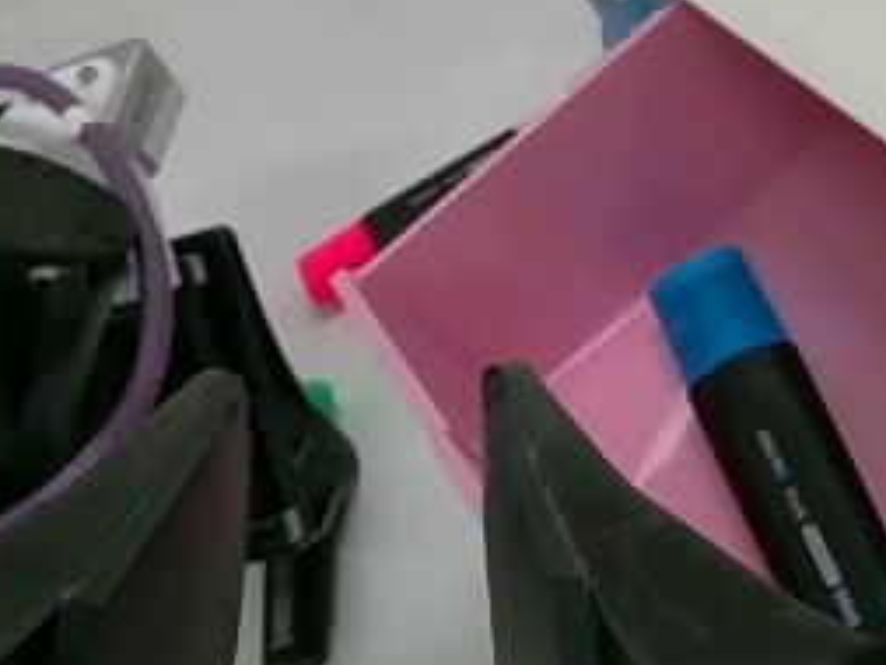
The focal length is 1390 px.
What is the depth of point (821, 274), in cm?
33.0
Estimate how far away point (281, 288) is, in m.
0.562
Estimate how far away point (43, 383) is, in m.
0.297
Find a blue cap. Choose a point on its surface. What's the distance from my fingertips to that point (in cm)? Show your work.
Where the fingertips would meet: pixel (364, 396), depth ≈ 14.9 cm
Blue cap: pixel (712, 309), depth ≈ 32.5 cm
Ahead = object depth - fingertip depth = 32.5 - 14.9 = 17.6 cm
Right of the fingertips ≈ 7.5 cm
Down from the fingertips ≈ 0.2 cm
Total distance = √(ahead² + right² + down²) = √(17.6² + 7.5² + 0.2²) = 19.1 cm
